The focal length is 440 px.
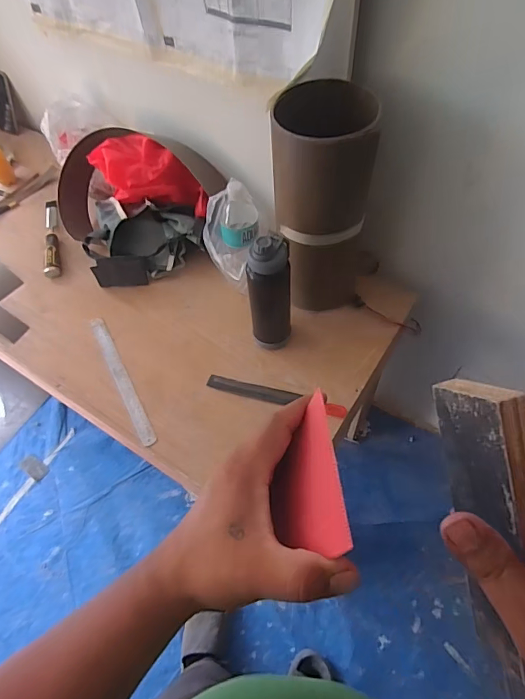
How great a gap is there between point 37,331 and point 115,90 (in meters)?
0.60

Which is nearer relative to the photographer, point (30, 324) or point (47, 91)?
point (30, 324)

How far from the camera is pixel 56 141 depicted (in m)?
1.14

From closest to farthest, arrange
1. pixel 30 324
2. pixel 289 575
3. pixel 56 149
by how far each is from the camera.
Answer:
pixel 289 575, pixel 30 324, pixel 56 149

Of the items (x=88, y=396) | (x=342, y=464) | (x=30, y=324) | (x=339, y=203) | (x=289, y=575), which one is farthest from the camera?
(x=342, y=464)

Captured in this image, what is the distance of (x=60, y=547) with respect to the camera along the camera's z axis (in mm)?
1313

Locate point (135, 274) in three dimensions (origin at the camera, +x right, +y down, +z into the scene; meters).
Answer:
(-0.290, -0.172, 1.010)

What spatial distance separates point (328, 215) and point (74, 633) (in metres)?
0.69

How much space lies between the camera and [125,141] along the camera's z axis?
100.3 cm

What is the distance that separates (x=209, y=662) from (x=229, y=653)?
0.06 meters

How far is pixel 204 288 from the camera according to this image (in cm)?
101.8

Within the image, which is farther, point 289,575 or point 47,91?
point 47,91

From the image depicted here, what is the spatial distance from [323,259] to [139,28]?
1.871 feet

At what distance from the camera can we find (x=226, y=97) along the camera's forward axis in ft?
2.86

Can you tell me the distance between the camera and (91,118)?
3.707 ft

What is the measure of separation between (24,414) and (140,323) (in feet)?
2.94

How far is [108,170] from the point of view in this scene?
38.88 inches

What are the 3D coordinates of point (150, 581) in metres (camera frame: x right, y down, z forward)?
(-0.066, 0.137, 0.262)

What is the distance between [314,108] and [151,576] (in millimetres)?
655

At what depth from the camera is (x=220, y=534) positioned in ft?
0.85

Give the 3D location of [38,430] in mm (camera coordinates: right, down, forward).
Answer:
(-765, 276, 1513)

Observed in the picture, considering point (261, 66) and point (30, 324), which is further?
point (30, 324)

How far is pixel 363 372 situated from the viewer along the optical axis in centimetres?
88.2
